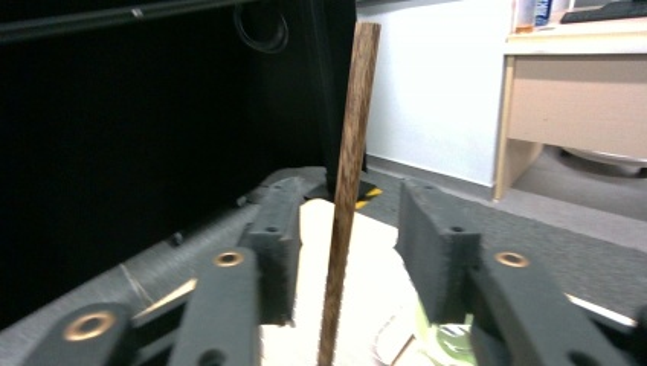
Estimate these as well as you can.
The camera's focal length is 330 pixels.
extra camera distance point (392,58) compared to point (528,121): 0.3 m
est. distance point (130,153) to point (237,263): 1.5 m
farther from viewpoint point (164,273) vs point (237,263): point (164,273)
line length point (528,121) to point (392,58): 0.7 m
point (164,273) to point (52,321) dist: 0.4 m
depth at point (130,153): 1.3 m
